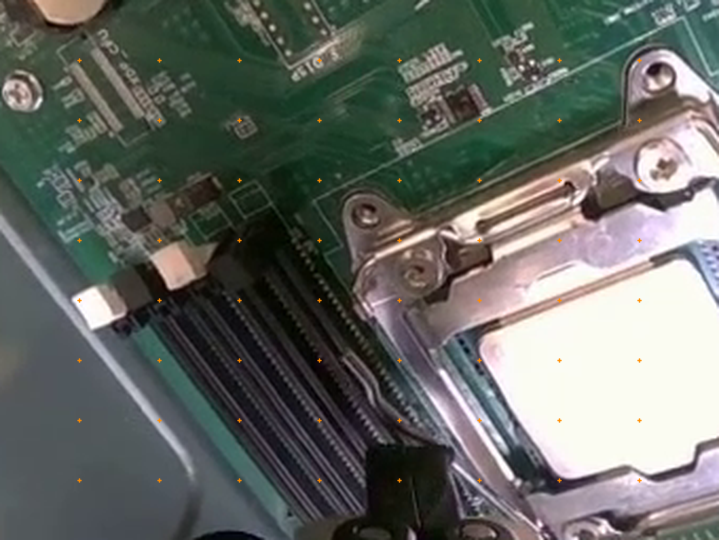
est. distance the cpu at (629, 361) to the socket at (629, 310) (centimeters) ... 1.1
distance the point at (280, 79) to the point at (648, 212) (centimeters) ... 6.7
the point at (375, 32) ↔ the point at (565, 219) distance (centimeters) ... 4.6
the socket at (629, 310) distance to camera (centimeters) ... 14.8
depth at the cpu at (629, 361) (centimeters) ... 15.4
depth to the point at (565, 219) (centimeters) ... 14.4
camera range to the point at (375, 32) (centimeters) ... 14.0
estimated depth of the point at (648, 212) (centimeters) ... 13.9
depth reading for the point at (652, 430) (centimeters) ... 16.1
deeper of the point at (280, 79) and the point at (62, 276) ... point at (62, 276)
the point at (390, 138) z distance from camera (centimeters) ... 14.9
